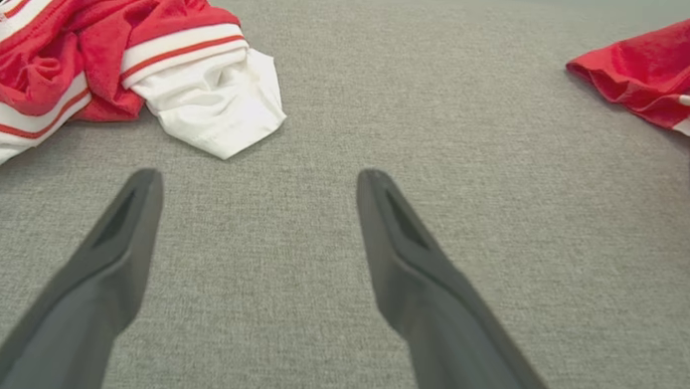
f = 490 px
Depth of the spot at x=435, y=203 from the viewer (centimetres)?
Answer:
The camera is 24.9 centimetres from the spot at x=435, y=203.
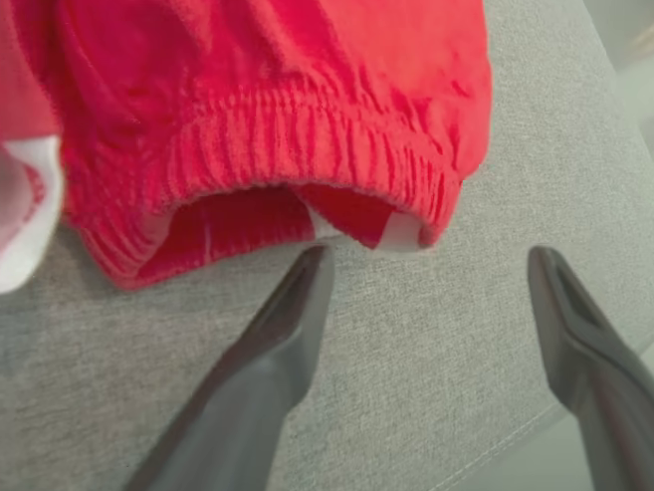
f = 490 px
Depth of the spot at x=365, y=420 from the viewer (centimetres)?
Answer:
The camera is 17.6 centimetres from the spot at x=365, y=420.
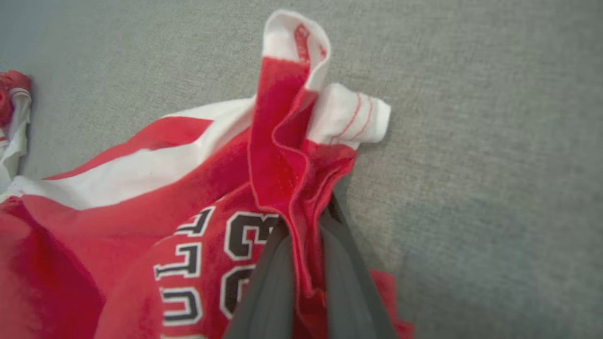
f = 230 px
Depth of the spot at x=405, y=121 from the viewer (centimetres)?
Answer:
The camera is 9.3 centimetres from the spot at x=405, y=121.
